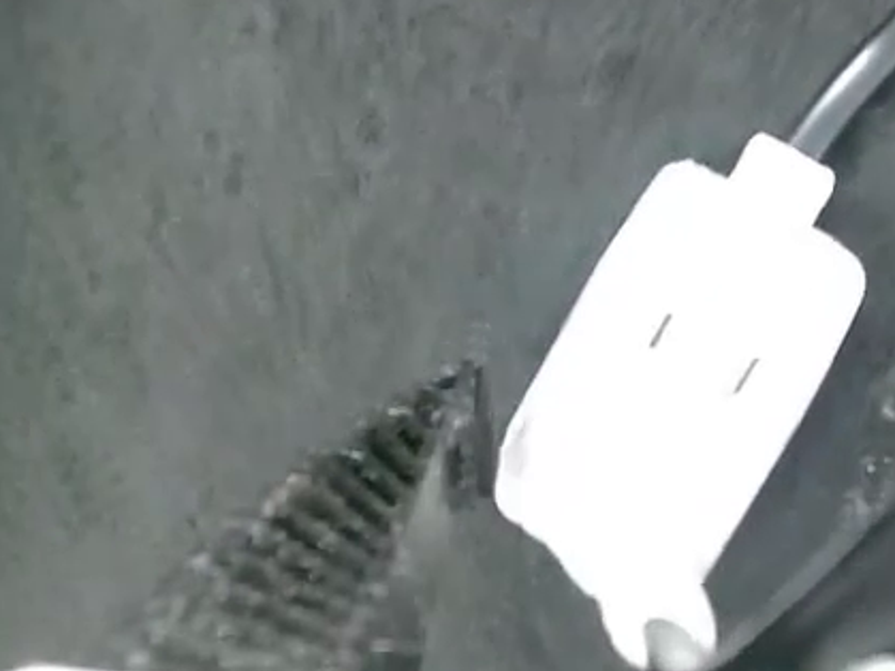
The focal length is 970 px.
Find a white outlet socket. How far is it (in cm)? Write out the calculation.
Position in the image: (699, 372)
Edges: (588, 592), (778, 141)
Size in the image = √((778 - 588)² + (592 - 141)²) = 489 px
Physical size ≈ 6.1 cm
Depth = focal length · physical size / size in the image = 970 · 6.1 / 489 = 12.1 cm
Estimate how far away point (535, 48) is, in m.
0.132
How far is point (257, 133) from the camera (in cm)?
13.7
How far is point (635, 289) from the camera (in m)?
0.120
